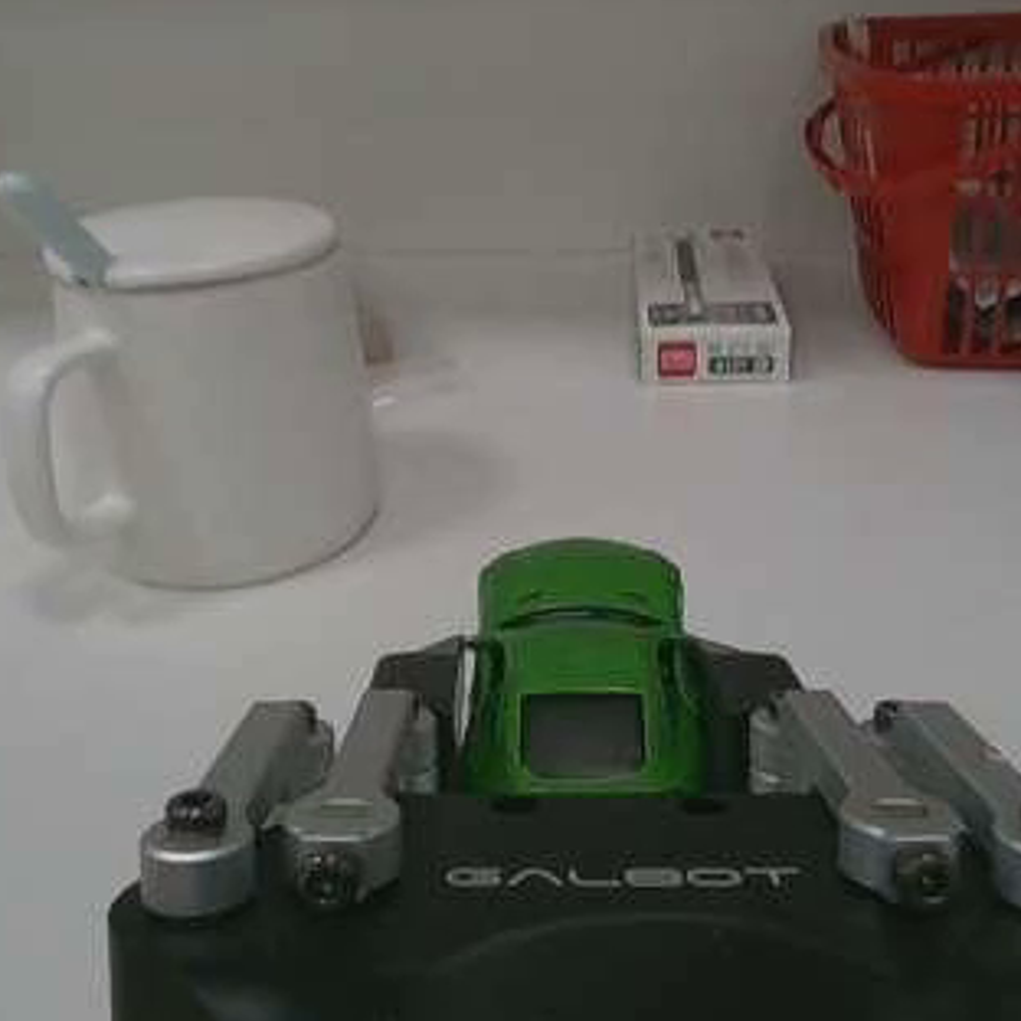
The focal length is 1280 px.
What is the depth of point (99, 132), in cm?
68.6
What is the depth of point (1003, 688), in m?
0.31
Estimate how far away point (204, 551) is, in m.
0.36
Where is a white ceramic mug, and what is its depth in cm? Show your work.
Position in the image: (220, 420)
Endpoints: (8, 392), (368, 392)
Span in the image = 368 - 8 = 360 px
True span: about 10.3 cm
Distance from the camera = focal length * true span / span in the image = 1280 * 10.3 / 360 = 36.6 cm
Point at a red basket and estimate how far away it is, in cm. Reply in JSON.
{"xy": [976, 119], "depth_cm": 44.0}
